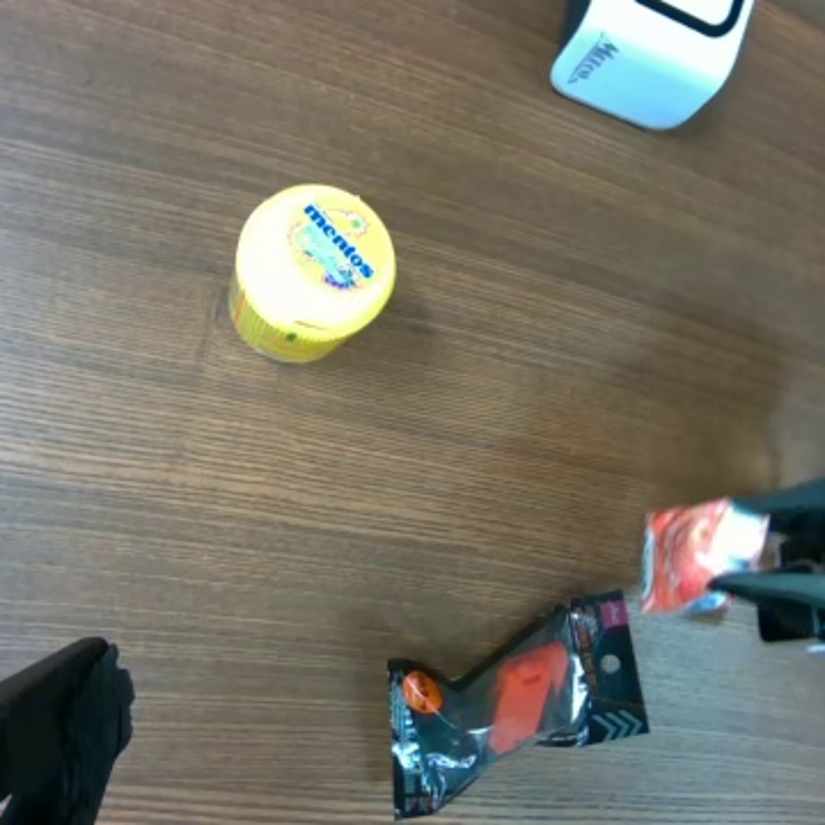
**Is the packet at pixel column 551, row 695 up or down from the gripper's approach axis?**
down

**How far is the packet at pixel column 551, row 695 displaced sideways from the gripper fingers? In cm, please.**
right by 2.7 centimeters

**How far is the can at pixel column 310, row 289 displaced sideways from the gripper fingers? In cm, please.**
left by 6.5 centimeters

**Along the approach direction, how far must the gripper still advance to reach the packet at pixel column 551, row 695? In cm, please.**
20.1 centimeters

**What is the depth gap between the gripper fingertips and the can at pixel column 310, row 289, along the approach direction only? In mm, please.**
182 millimeters

